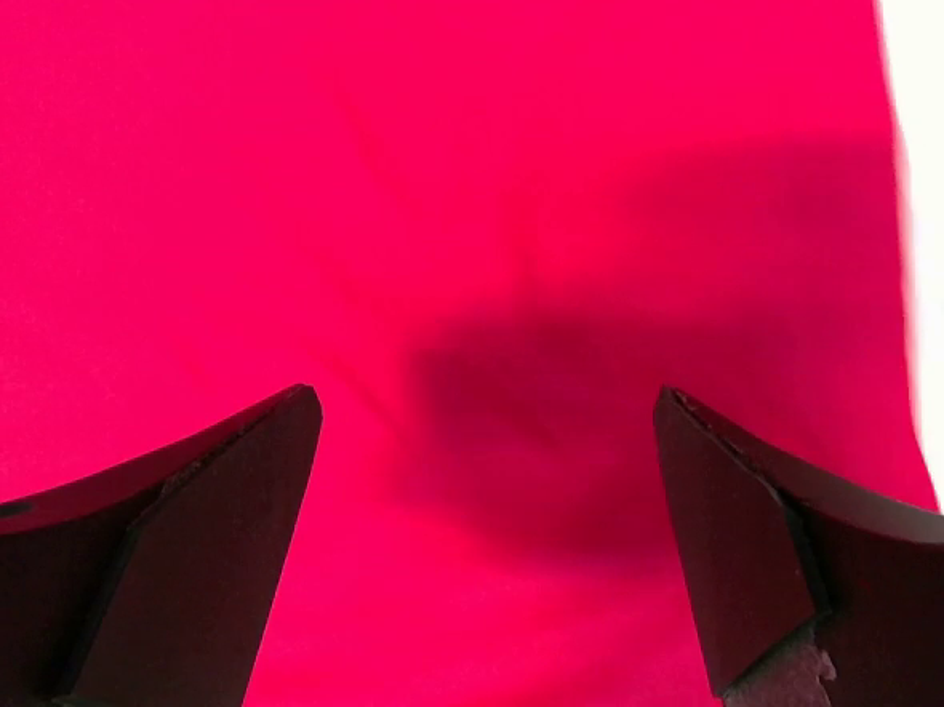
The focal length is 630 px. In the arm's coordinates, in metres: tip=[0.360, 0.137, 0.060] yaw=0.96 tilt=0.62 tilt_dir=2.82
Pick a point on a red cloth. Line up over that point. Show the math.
Red cloth: at (485, 191)
Spot straight below the gripper: (521, 345)
Error right in the picture ~ -0.010 m
Error up in the picture ~ 0.046 m
Picture right, in the arm's axes = (cos(yaw), sin(yaw)) = (cos(0.96), sin(0.96)) = (0.574, 0.819)
Picture up, in the arm's axes = (-sin(yaw), cos(yaw)) = (-0.819, 0.574)
Move = error right * picture right + error up * picture up = -0.010 * (0.574, 0.819) + 0.046 * (-0.819, 0.574) = (-0.043, 0.018) m
New position = tip + move = (0.360, 0.137) + (-0.043, 0.018) = (0.317, 0.155) m
Distance to move = sqrt((-0.043)**2 + 0.018**2) = 0.047 m
Lined up to begin with (within 0.02 m)? 0.047 >= 0.02, so no
